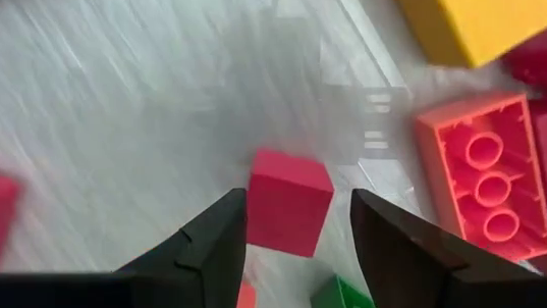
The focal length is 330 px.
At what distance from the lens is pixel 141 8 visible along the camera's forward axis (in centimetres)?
12.9

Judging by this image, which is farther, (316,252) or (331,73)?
(316,252)

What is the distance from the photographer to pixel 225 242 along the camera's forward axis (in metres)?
0.071

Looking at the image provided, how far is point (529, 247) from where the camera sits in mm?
128

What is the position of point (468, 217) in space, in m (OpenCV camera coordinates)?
(0.076, 0.025, 0.130)

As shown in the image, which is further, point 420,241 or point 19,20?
point 19,20

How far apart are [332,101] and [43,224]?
0.489 feet

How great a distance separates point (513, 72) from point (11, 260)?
245mm

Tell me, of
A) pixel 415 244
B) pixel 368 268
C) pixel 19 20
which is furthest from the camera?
pixel 19 20

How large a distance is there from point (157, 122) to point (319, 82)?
71 millimetres

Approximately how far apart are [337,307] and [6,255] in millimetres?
164

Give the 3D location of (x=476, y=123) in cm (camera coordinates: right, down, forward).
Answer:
(7.4, -1.1, 12.1)

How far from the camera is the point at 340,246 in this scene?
0.514ft

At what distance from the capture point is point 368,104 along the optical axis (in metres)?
0.138

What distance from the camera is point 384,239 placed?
0.082 metres

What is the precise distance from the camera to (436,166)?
12.7cm

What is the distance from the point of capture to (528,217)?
12.7cm

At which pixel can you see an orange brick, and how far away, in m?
(481, 182), 0.122 m
